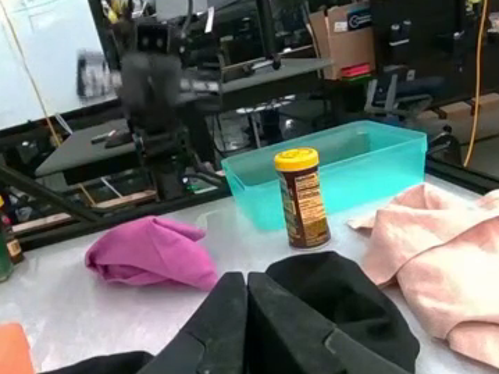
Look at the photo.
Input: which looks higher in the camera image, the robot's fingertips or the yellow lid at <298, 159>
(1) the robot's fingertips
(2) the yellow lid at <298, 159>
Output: 2
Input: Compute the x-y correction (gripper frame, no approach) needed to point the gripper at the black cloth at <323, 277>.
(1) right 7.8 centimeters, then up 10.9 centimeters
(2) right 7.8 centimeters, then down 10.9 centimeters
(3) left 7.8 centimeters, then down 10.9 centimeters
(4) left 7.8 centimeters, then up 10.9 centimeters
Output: 2
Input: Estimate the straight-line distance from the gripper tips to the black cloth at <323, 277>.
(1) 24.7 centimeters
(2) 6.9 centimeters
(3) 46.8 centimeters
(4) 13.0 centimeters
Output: 1
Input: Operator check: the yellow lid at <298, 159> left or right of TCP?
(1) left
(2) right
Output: 2
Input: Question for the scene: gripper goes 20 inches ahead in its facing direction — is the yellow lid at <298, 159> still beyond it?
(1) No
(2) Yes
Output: 1
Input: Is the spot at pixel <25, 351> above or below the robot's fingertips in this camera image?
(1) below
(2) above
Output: 1
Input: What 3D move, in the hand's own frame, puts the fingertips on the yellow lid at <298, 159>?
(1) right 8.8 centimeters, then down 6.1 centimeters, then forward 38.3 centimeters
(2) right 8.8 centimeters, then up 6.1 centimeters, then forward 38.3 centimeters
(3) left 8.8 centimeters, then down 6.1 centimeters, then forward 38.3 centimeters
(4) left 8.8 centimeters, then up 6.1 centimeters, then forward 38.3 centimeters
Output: 1
